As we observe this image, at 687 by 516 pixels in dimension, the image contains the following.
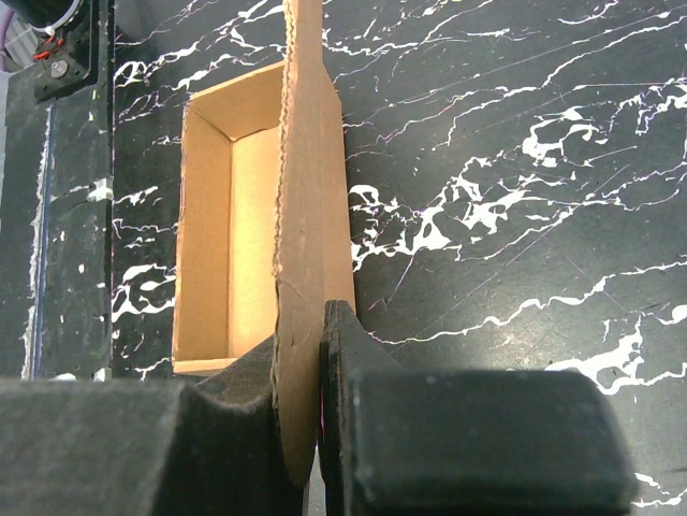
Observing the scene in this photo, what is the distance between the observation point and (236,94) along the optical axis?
0.28 m

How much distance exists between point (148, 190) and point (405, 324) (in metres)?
0.23

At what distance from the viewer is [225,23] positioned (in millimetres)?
365

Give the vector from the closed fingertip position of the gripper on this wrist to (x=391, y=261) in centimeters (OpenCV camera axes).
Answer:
(3.7, -1.7, 11.2)

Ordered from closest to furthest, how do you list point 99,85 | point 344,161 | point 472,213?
1. point 472,213
2. point 344,161
3. point 99,85

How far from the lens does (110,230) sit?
0.34 metres

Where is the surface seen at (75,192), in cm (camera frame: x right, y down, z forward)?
(-23.6, -6.1, 36.7)

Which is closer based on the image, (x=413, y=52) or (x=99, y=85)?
(x=413, y=52)

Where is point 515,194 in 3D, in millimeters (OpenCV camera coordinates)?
(102, -40, 250)

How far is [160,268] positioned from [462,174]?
8.80 inches

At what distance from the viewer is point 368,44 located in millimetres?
313

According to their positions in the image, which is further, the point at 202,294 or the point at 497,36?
the point at 497,36

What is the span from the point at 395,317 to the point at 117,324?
0.21m

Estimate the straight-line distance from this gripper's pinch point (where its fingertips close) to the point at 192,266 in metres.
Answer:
0.14

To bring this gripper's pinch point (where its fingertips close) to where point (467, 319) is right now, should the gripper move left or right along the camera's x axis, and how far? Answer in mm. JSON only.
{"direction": "right", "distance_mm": 78}

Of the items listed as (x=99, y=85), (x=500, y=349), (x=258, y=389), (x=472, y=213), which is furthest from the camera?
(x=99, y=85)

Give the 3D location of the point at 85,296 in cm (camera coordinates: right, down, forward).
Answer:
(-20.4, 2.7, 33.0)

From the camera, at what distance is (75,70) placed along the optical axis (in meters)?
0.40

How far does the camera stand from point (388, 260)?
26.2 cm

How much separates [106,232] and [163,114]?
11.0 centimetres

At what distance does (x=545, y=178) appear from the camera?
24.7cm

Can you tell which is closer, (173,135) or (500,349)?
(500,349)

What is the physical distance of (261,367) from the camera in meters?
0.09

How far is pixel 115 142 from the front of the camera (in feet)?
1.19

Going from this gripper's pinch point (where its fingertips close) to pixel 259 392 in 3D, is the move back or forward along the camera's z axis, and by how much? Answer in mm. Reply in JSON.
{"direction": "back", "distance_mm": 81}

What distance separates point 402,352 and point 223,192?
163mm

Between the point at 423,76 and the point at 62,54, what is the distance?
366 millimetres
